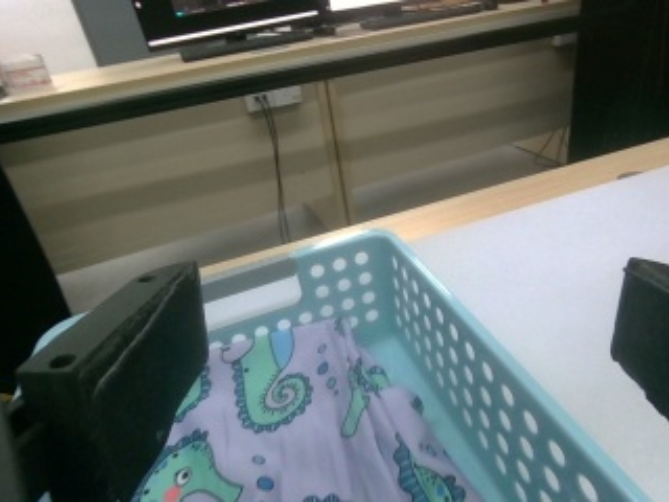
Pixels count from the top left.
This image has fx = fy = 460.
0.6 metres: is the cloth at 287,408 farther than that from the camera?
no
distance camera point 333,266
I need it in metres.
Around 0.296 metres.
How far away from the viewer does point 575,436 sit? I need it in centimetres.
About 15.0 centimetres from the camera.
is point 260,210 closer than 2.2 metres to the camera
yes
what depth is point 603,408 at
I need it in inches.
9.8 inches, roughly.
